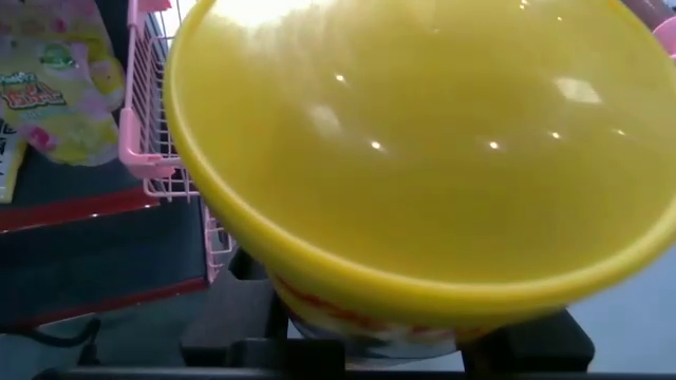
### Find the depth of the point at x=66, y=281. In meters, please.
0.861 meters

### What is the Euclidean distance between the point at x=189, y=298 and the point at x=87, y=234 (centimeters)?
31.4 centimeters

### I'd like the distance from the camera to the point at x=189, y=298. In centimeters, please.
96.7 centimeters

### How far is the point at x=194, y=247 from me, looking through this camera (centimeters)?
94.2 centimeters

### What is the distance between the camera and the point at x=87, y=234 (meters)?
0.907 meters

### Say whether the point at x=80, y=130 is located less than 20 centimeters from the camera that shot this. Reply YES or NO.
NO

